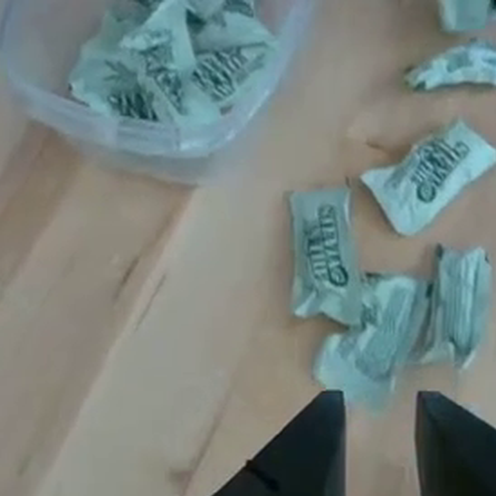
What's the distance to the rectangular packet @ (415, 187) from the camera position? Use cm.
24.0 centimeters.
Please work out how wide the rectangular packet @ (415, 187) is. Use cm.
2.8 centimeters.
